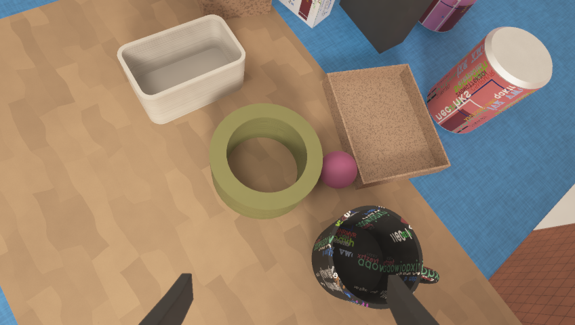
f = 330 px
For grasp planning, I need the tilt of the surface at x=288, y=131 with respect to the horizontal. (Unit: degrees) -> 90 degrees
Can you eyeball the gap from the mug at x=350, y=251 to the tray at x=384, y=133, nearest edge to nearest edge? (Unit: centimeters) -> 3.7 centimeters
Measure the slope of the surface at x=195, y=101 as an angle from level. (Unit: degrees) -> 90 degrees
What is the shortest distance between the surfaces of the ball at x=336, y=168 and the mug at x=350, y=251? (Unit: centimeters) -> 3.2 centimeters
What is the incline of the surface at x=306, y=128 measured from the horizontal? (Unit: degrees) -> 0 degrees
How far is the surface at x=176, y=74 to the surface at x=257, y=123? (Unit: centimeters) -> 11.8 centimeters
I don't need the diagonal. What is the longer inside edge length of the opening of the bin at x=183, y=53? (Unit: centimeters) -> 10.5 centimeters
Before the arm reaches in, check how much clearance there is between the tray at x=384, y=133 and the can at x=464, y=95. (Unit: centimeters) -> 1.6 centimeters
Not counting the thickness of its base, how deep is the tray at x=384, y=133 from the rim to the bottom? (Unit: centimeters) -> 2.0 centimeters
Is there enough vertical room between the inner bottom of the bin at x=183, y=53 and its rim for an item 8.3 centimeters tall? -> no
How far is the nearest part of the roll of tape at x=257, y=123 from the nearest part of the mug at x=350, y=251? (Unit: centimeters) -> 3.5 centimeters
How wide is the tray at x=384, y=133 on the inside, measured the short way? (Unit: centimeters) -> 10.4 centimeters
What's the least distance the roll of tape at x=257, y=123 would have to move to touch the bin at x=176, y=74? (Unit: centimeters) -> 4.3 centimeters
